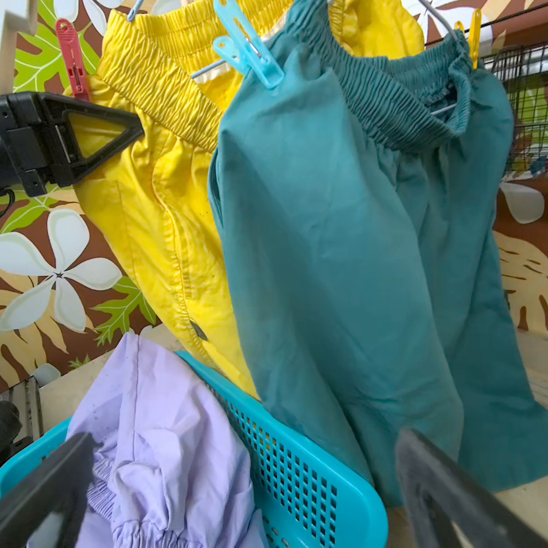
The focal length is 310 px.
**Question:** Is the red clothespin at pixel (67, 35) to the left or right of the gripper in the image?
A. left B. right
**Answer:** A

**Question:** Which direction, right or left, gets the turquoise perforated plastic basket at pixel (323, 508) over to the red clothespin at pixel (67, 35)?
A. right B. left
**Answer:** B

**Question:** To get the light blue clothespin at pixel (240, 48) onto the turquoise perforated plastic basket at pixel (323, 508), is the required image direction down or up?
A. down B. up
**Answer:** A

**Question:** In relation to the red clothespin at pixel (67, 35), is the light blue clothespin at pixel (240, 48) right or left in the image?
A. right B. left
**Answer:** A

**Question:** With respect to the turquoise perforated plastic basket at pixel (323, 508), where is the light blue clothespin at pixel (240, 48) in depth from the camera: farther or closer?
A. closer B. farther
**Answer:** A

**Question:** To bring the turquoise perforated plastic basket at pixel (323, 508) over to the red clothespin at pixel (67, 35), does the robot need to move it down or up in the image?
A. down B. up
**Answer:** B

